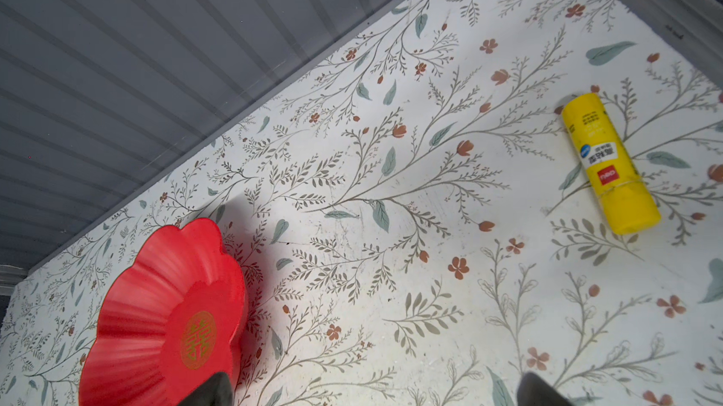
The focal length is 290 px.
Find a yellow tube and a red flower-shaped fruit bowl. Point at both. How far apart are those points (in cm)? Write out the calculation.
Yellow tube: pixel (630, 209), depth: about 18.0 cm
Red flower-shaped fruit bowl: pixel (175, 305), depth: about 37.3 cm
Offset in the image plane: about 43.3 cm
Depth offset = 37.3 - 18.0 = 19.3 cm
Straight-line distance = sqrt(offset in the image plane^2 + depth offset^2) = sqrt(43.3^2 + 19.3^2) = 47.4 cm
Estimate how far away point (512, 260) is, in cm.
22.2
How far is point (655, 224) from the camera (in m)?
0.182
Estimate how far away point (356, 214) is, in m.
0.297
